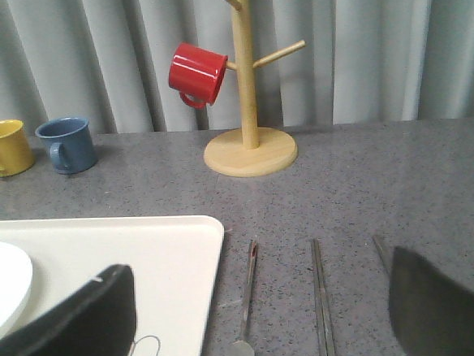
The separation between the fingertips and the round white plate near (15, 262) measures 41.5 centimetres.
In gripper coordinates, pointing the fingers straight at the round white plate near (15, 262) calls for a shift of 26.5 centimetres to the left and 16.3 centimetres down.
